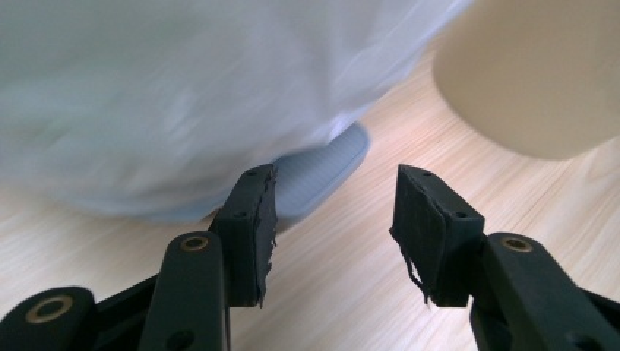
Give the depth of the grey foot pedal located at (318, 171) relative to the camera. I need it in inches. The distance between the lens and the grey foot pedal located at (318, 171) is 7.0 in.
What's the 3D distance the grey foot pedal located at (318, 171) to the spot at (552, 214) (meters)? The actual distance between the grey foot pedal located at (318, 171) and the spot at (552, 214) is close to 0.156 m.
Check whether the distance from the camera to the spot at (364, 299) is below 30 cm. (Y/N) Y
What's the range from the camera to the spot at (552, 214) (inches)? The depth of the spot at (552, 214) is 8.0 in.
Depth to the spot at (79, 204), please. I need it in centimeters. Seen from the camera, the spot at (79, 204) lies at a depth of 14.4 cm.
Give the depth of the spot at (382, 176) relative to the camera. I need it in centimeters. The depth of the spot at (382, 176) is 19.0 cm.
